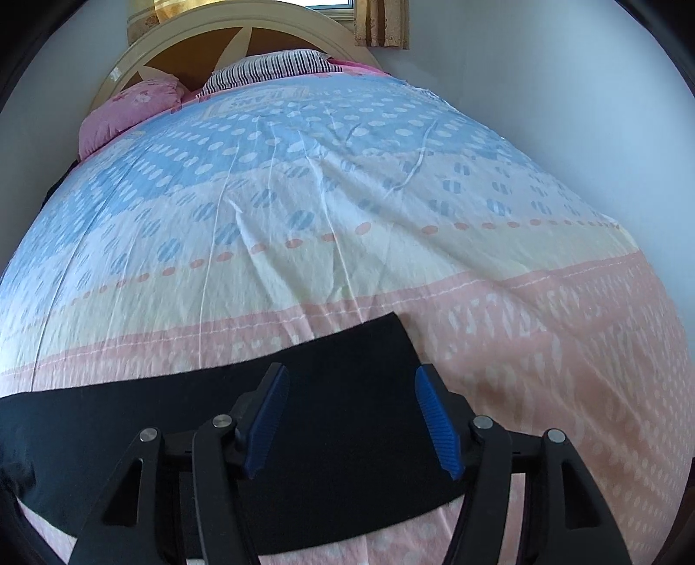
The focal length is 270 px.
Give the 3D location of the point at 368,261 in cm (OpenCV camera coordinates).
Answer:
(1.3, -2.9, 20.8)

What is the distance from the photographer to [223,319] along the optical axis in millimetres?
183

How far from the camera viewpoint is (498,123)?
1133mm

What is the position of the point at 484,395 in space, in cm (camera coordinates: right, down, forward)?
(8.2, 5.9, 14.1)

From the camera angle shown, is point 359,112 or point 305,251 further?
point 359,112

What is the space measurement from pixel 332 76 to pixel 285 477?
1075mm

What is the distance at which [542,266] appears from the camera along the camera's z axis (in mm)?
198

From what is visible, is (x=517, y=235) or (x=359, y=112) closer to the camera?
(x=517, y=235)

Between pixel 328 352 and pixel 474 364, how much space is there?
9.4 centimetres

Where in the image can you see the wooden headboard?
[204, 48]

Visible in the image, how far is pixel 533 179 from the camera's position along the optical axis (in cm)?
31.5

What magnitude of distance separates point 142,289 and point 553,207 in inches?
19.12

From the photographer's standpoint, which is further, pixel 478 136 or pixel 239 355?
pixel 478 136

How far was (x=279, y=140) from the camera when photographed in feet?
1.18

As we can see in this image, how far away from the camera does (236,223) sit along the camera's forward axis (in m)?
0.24

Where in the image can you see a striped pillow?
(269, 65)

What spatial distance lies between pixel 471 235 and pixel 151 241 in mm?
338

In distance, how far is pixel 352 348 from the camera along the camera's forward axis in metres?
0.17

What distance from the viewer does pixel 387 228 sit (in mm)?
230
